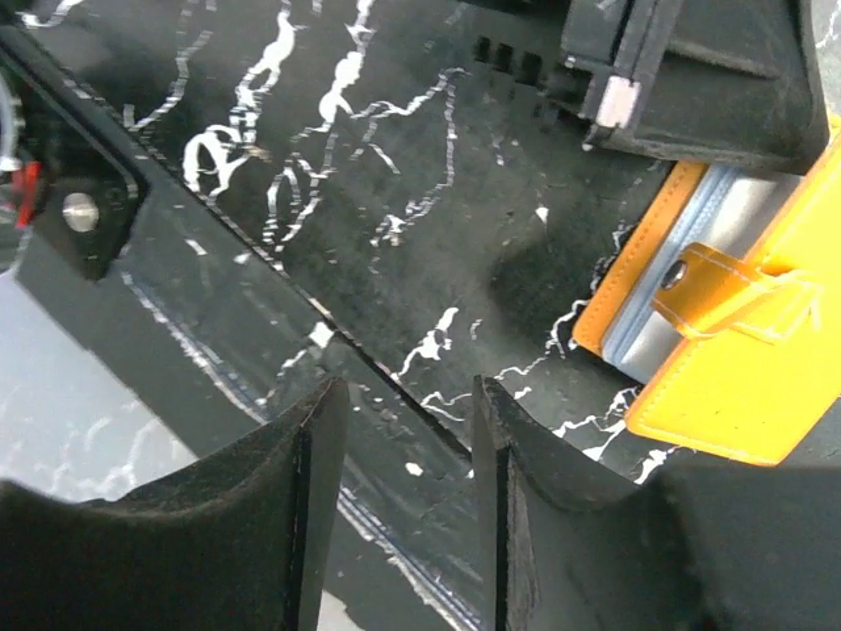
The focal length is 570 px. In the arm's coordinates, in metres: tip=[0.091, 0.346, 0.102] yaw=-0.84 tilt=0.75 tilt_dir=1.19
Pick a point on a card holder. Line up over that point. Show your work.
Card holder: at (785, 309)
Spot straight below the gripper: (498, 319)
Gap right in the image ~ 0.092 m
Gap up in the image ~ 0.018 m
Image right, in the arm's axes = (cos(yaw), sin(yaw)) = (cos(-0.84), sin(-0.84)) = (0.667, -0.745)
Image up, in the arm's axes = (-sin(yaw), cos(yaw)) = (0.745, 0.667)
Move = gap right * image right + gap up * image up = 0.092 * (0.667, -0.745) + 0.018 * (0.745, 0.667) = (0.075, -0.057) m
Target = tip + move = (0.091, 0.346) + (0.075, -0.057) = (0.166, 0.289) m
Distance to move = sqrt(0.075**2 + (-0.057)**2) = 0.094 m
Lined up before moving (within 0.02 m)? 0.094 >= 0.02, so no
